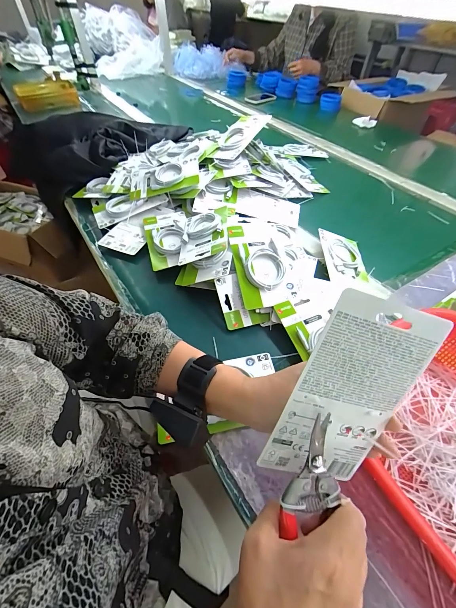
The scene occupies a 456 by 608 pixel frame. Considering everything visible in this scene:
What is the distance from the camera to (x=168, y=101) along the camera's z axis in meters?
1.801

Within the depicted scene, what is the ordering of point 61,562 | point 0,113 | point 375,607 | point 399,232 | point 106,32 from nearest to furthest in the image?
point 61,562 < point 375,607 < point 399,232 < point 0,113 < point 106,32

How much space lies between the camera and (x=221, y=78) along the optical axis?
155.8cm

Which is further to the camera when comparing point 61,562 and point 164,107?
point 164,107

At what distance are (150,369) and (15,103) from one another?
5.257ft

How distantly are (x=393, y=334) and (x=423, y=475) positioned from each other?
234mm

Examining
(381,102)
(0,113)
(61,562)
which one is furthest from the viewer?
(0,113)

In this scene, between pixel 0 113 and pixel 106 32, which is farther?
pixel 106 32

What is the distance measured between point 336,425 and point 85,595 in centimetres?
21.3

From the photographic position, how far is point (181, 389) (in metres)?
0.299

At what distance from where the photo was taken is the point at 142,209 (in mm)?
673

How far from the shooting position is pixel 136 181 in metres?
0.708

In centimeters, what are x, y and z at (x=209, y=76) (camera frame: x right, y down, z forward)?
(-10.4, -131.9, 158.1)

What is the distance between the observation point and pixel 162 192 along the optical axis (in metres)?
0.674

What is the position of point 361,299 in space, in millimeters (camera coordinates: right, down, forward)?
(98, -4, 200)

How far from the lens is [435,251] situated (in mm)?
632

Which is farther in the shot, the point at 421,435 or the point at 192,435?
the point at 421,435

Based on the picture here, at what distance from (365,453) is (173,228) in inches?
21.16

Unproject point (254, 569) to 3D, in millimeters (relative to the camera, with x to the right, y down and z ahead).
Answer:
(19, 187, 191)

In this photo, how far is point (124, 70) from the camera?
64.42 inches

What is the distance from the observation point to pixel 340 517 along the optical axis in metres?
0.214

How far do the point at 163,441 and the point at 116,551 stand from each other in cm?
15.2

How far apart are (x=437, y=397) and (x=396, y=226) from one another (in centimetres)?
54.2
